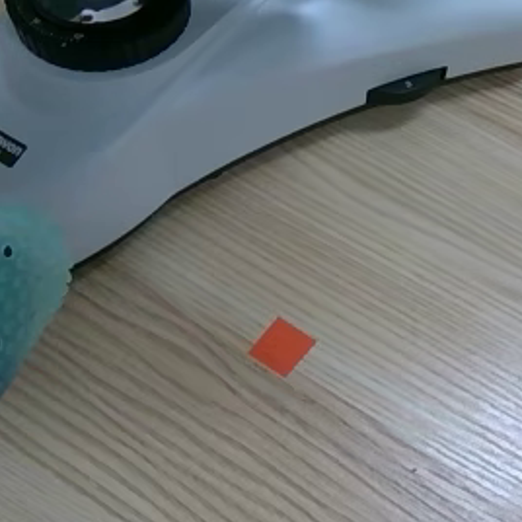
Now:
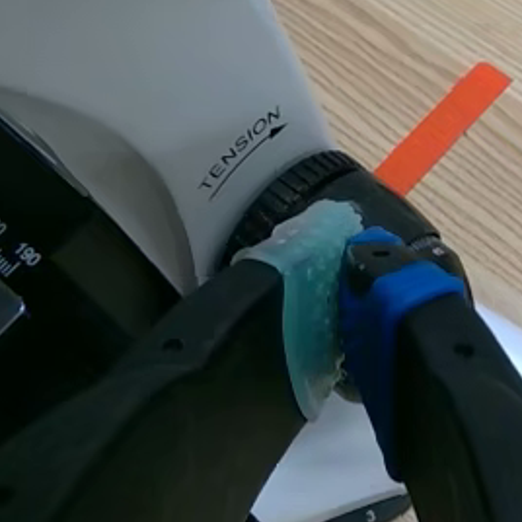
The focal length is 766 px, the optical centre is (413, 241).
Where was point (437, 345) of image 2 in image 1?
on the gripper
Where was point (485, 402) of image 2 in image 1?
on the gripper
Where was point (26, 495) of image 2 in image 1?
on the gripper
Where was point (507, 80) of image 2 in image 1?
out of view
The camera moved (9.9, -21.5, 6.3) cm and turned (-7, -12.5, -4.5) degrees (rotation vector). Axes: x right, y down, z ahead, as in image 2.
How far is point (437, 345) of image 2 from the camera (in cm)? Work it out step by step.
In image 1: it moves with the camera, so can't triangulate
Estimated depth ≈ 9.3 cm
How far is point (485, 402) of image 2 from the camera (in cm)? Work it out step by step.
In image 1: it moves with the camera, so can't triangulate
Estimated depth ≈ 8.1 cm
